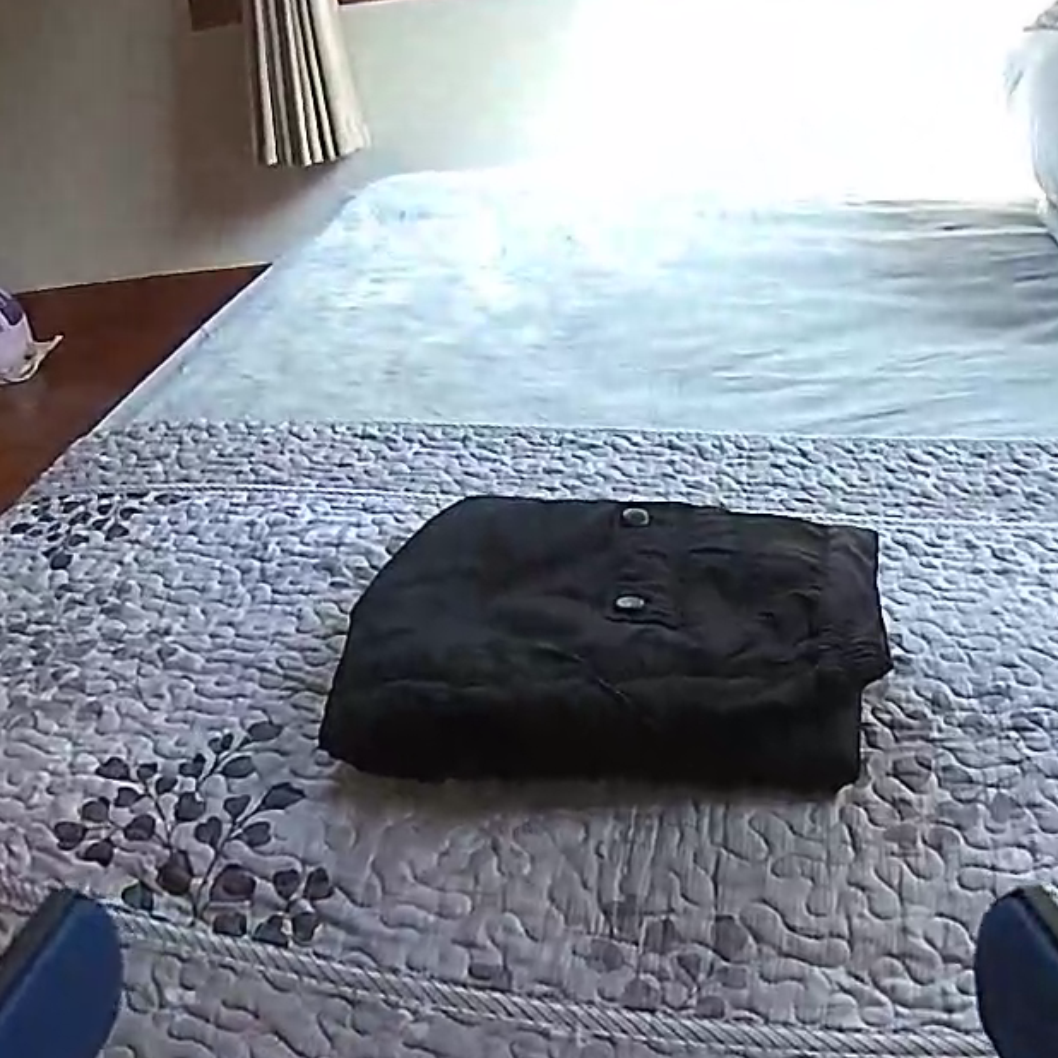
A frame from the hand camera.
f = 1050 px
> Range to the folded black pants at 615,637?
62.3 cm
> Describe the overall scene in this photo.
A folded black garment with two metallic buttons or snaps lies on a quilted bedspread with a leaf pattern. Behind it is a pale sheet in bright light, with a striped curtain and a reddish-brown floor at the upper left. Two blue gripper tips show at the bottom corners.
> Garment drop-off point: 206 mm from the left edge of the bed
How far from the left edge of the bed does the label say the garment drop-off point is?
206 mm
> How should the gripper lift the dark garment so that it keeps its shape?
Grip gently and keep it level
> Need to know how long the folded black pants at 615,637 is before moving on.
33.5 cm
